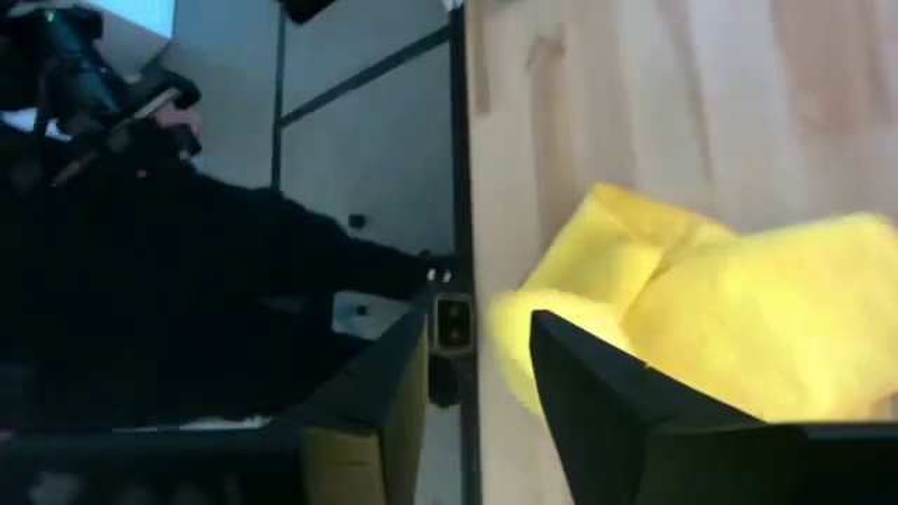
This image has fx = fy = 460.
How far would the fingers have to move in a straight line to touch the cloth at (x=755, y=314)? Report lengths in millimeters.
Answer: 213 mm
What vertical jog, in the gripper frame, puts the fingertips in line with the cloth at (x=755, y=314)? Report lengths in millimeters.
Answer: down by 64 mm
